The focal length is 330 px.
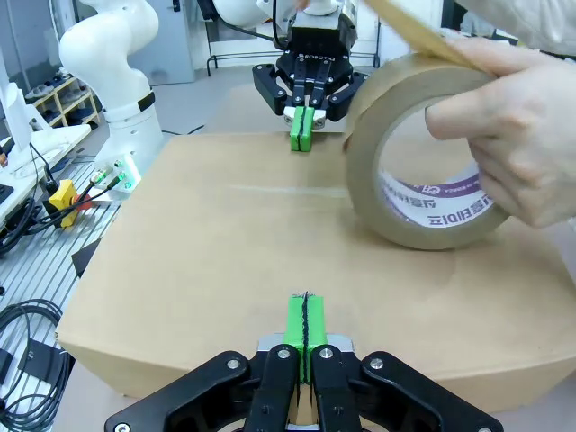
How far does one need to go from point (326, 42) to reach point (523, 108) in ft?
0.781

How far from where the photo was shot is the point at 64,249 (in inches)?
22.13

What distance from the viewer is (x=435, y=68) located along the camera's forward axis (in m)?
0.130

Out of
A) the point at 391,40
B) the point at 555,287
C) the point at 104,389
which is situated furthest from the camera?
the point at 391,40

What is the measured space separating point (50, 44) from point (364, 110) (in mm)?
3551

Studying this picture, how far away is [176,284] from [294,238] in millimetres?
81

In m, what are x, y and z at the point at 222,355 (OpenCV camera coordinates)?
(-0.021, 0.043, 0.099)

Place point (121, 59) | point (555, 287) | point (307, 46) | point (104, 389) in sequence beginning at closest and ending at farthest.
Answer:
point (555, 287), point (104, 389), point (307, 46), point (121, 59)

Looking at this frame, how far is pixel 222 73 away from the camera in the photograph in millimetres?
3533

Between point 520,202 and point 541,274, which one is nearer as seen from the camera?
point 520,202

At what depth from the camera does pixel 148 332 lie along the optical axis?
0.541 ft

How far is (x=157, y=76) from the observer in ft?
10.873

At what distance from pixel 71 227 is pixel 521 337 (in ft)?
2.535

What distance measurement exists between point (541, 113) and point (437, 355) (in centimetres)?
12.7

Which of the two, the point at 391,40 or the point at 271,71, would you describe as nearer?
the point at 271,71

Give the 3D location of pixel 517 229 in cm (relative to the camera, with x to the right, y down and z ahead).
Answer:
(17.5, 0.4, 20.8)

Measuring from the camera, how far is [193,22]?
10.411 feet

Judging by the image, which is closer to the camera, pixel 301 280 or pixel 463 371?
pixel 463 371

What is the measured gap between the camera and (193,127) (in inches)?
97.52

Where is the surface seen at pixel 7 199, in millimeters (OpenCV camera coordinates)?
(-712, -62, 605)

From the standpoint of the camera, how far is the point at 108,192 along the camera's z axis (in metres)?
0.659

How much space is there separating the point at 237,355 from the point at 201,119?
274.0 centimetres

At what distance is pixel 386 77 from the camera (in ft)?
0.485
